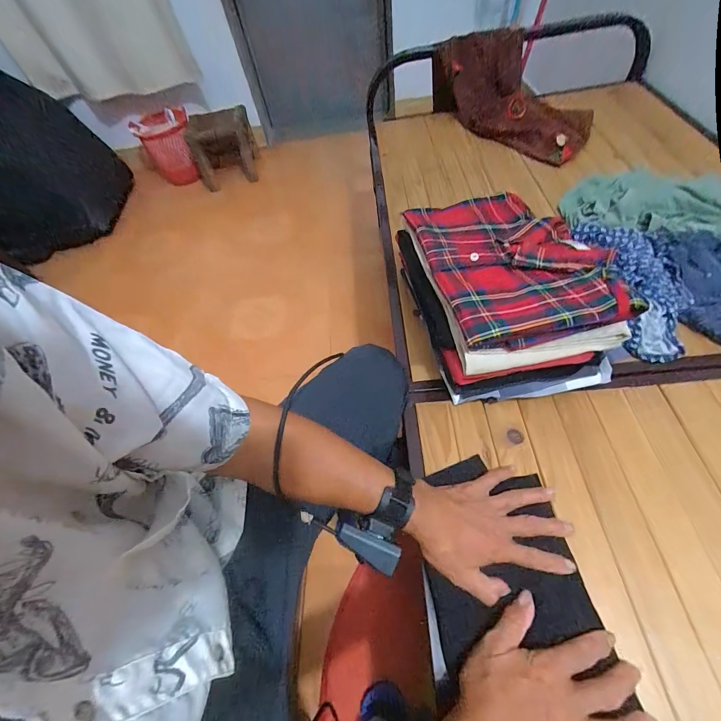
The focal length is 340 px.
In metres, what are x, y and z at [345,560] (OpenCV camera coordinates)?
(-0.034, 0.460, 0.770)

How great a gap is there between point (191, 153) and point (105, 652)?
2.02 m

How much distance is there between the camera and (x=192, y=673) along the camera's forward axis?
23.1 centimetres

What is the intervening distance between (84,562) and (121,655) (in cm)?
6.7

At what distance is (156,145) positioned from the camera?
167.0cm

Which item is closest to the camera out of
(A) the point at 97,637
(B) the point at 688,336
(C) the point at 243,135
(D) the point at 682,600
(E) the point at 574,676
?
(A) the point at 97,637

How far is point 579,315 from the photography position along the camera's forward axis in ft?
1.30

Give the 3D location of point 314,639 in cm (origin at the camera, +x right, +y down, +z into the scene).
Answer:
(-9.1, 55.4, 66.6)

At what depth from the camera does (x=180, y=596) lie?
272mm

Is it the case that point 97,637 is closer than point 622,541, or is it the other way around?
point 97,637

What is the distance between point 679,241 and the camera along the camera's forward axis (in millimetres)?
581

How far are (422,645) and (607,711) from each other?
429 mm

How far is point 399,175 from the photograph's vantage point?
871mm

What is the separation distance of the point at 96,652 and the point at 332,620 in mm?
609

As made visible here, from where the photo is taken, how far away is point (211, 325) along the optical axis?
1621 mm

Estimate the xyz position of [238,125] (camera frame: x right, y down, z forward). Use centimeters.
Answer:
(-56.5, -108.7, 155.3)

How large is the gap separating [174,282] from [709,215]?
74.12 inches

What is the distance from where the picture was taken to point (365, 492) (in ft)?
1.14

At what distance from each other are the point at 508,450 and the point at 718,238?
557 millimetres

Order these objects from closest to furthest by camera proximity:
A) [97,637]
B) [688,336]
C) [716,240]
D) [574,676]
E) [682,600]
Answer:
[97,637]
[574,676]
[682,600]
[688,336]
[716,240]

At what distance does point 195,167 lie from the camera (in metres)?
1.71

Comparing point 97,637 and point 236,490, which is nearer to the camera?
point 97,637

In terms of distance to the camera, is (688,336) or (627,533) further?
(688,336)
